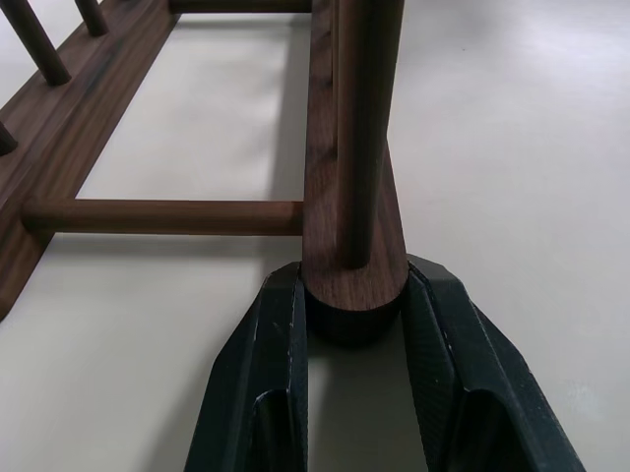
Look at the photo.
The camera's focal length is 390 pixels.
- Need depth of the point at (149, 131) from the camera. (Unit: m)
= 0.160
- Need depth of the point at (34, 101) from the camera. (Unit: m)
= 0.135
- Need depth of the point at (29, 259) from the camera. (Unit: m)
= 0.113
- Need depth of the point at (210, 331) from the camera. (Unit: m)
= 0.102
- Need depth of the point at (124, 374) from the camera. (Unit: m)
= 0.096
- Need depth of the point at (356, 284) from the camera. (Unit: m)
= 0.082
